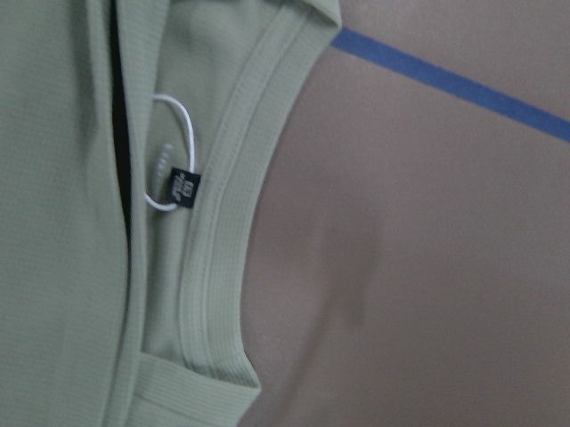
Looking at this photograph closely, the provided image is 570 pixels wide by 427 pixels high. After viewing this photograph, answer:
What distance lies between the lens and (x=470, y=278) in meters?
0.21

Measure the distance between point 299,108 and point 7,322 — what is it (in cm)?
14.7

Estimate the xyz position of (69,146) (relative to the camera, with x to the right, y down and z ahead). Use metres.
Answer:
(-0.084, -0.026, 0.160)

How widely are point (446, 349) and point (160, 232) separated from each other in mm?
153

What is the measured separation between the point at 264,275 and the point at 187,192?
5.1cm

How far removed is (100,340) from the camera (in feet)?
0.55

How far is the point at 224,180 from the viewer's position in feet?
0.58

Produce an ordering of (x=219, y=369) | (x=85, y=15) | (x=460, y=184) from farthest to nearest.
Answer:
(x=460, y=184), (x=219, y=369), (x=85, y=15)

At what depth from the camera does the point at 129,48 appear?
0.524 feet

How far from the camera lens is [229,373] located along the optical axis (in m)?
0.18

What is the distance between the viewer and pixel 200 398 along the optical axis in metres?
0.17

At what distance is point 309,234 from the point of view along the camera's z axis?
19.0 cm

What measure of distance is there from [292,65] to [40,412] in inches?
7.01

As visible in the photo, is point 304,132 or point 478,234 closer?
point 304,132

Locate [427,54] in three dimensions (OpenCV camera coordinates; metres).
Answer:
(0.067, -0.075, 0.196)

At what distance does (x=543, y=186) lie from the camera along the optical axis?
216 millimetres

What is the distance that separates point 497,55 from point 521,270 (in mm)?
111

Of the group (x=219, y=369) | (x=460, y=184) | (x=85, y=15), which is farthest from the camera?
(x=460, y=184)

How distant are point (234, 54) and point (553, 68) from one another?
6.49 inches

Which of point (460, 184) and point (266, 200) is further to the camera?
point (460, 184)

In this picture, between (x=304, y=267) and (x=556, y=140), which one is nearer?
(x=304, y=267)

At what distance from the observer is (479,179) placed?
0.21 m

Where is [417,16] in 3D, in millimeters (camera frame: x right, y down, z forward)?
(62, -92, 193)
